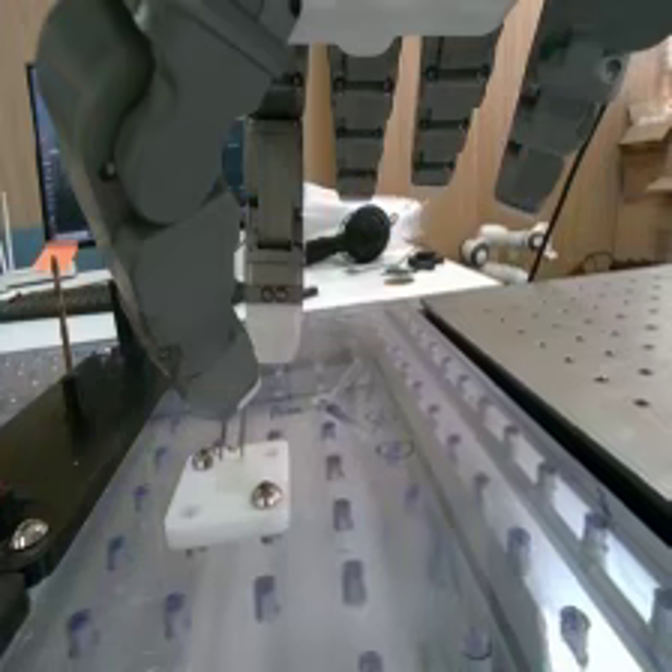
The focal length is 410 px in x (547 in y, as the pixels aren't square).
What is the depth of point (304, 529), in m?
0.134
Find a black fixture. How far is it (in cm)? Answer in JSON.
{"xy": [112, 436], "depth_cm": 18.3}
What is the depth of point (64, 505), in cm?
14.3
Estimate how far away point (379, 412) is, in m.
0.197
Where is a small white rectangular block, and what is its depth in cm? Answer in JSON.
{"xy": [196, 517], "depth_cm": 13.2}
